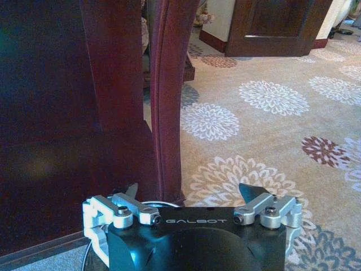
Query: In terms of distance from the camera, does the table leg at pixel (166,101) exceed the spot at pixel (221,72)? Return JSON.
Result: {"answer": false}
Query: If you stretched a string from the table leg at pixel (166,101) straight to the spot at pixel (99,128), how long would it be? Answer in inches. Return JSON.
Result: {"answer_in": 18.5}
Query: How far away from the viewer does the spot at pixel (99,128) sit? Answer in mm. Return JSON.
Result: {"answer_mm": 880}
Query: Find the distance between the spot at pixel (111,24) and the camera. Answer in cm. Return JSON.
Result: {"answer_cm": 68.5}
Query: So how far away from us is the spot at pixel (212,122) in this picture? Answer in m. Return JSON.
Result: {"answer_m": 1.130}
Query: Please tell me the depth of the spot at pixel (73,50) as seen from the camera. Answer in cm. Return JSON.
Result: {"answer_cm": 69.1}
